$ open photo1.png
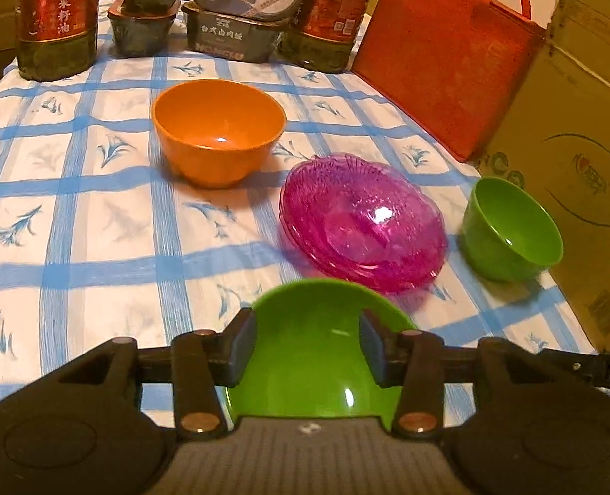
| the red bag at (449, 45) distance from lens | 530 millimetres |
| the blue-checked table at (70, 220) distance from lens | 323 millimetres |
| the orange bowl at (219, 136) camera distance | 441 millimetres |
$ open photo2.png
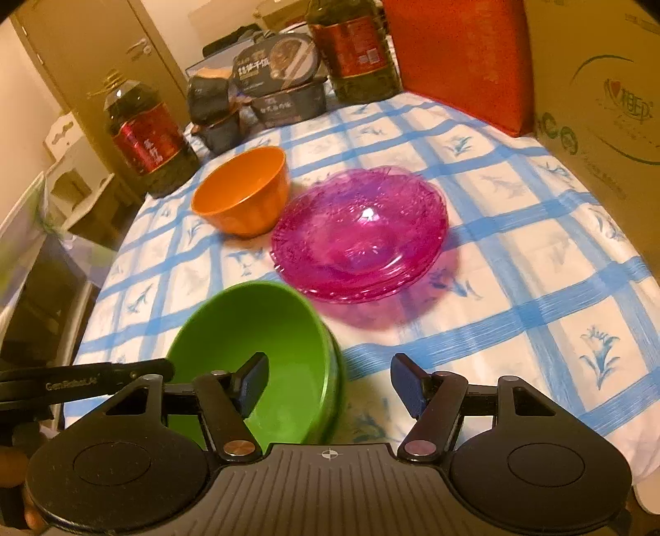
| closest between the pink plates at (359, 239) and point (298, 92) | The pink plates at (359, 239) |
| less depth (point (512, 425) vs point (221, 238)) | Point (512, 425) |
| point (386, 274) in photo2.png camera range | 272 millimetres |
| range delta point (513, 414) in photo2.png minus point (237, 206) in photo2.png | -284 millimetres |
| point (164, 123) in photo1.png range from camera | 376 millimetres |
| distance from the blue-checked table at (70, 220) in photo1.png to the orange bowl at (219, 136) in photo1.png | 210 millimetres |
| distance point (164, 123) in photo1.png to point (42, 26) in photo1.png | 325 millimetres |
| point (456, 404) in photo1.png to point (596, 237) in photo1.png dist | 317 millimetres |
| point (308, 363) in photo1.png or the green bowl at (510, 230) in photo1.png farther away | The green bowl at (510, 230) in photo1.png |
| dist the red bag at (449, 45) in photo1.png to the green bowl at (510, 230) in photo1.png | 330 millimetres |
